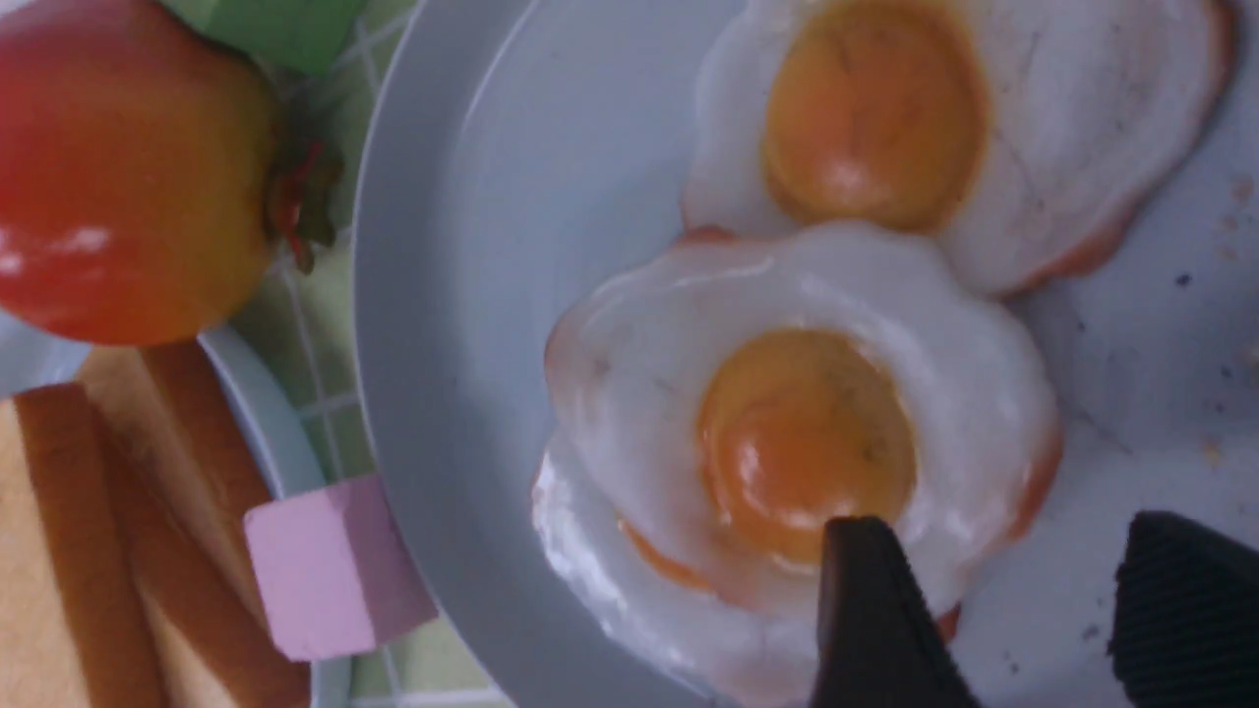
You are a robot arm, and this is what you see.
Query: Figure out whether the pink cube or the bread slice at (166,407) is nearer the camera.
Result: The pink cube.
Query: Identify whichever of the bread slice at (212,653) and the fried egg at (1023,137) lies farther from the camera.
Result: The bread slice.
